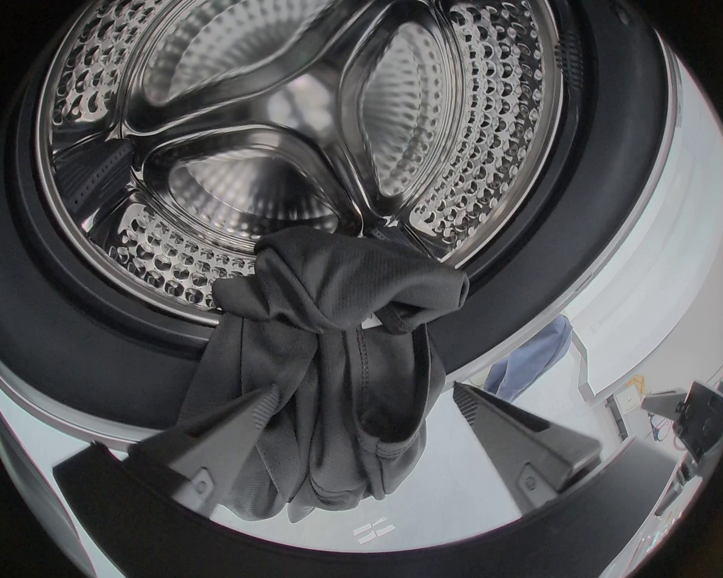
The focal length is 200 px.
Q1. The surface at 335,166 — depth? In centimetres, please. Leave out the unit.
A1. 25.8

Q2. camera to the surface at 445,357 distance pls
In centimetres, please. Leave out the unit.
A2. 13.4

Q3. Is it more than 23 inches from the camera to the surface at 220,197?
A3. No.

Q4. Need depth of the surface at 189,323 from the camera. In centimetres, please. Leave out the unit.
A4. 9.7

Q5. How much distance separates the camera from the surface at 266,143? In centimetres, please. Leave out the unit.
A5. 20.3

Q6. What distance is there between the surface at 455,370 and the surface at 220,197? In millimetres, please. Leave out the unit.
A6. 354

